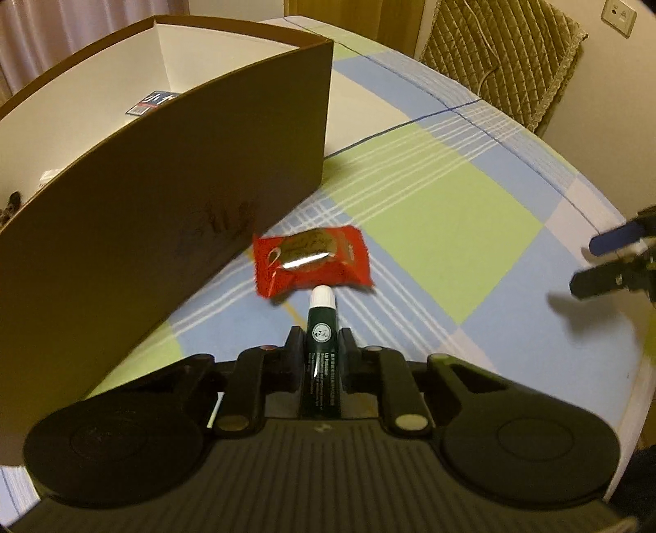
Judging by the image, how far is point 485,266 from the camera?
0.20m

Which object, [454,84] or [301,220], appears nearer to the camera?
[301,220]

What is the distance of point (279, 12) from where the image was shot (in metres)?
0.52

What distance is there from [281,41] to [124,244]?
5.88 inches

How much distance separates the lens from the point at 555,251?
0.21m

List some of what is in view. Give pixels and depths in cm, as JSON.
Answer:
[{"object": "red snack packet", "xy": [312, 260], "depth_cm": 17.0}, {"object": "brown cardboard box", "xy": [164, 185], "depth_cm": 11.7}, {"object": "white cap", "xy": [322, 297], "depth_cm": 16.6}, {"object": "quilted chair", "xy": [500, 53], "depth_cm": 54.8}]

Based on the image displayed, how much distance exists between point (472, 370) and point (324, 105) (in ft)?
0.53

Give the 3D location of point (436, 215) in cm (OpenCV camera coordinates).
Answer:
(8.8, -3.5, 22.4)

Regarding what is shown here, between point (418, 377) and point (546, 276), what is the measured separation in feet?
0.61

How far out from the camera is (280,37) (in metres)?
0.15

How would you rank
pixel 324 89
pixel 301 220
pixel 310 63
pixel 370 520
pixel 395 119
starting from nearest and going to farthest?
pixel 370 520
pixel 310 63
pixel 324 89
pixel 301 220
pixel 395 119

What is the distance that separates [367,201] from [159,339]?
0.18 meters

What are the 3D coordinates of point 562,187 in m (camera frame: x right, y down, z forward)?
(0.270, -0.082, 0.257)

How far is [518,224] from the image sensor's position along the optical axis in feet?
0.73

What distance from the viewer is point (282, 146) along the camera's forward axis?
166mm

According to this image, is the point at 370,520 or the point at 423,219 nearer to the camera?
the point at 370,520

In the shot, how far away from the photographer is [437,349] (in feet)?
0.55

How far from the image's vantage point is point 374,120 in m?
0.29
